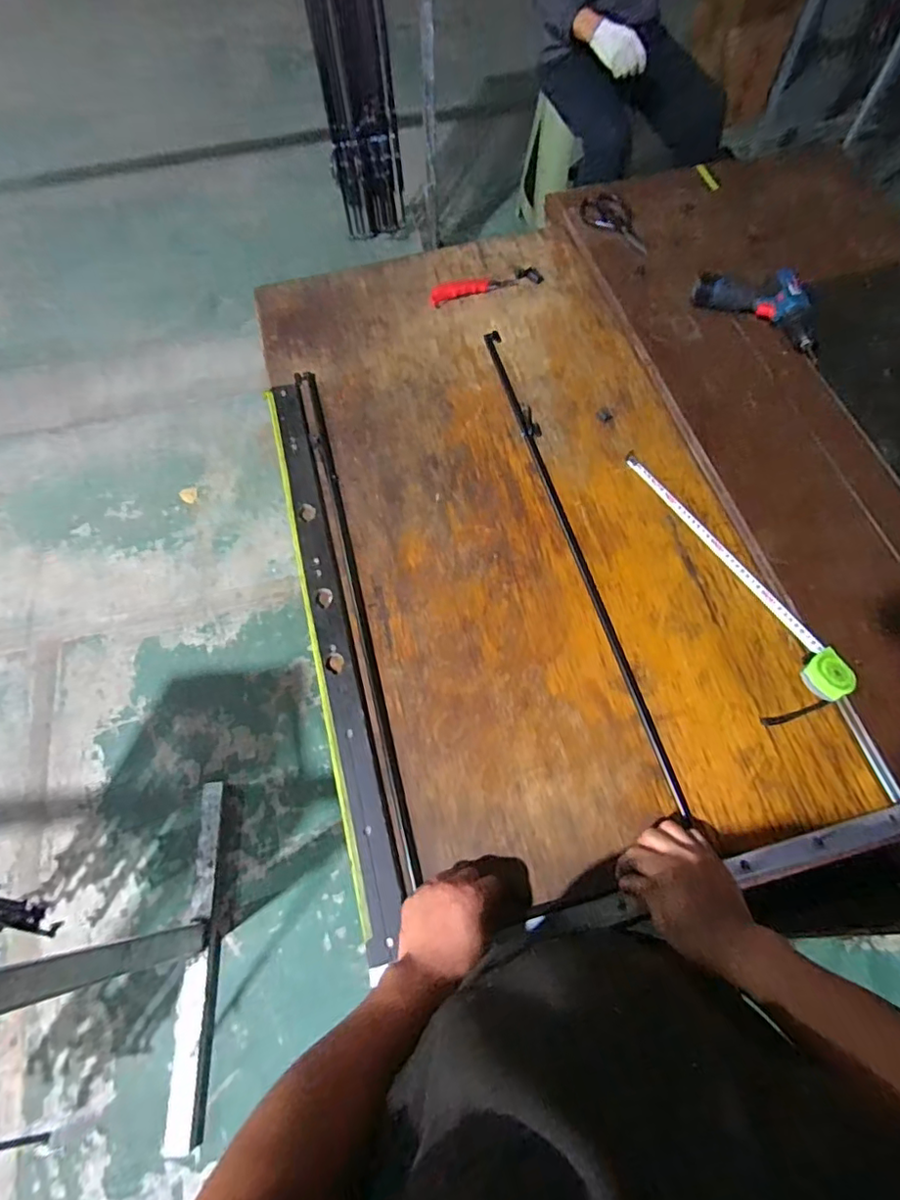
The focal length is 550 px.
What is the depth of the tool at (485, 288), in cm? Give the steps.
Edges: (429, 299), (540, 272)
Actual size parallel to the image plane ≈ 21.6 cm
Size in the image = √((540 - 429)² + (299 - 272)²) = 114 px
Depth = focal length × actual size / size in the image = 550 × 21.6 / 114 = 104.2 cm
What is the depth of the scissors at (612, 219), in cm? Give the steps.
Edges: (579, 212), (645, 245)
Actual size parallel to the image plane ≈ 14.9 cm
Size in the image = √((645 - 579)² + (245 - 212)²) = 74 px
Depth = focal length × actual size / size in the image = 550 × 14.9 / 74 = 110.7 cm
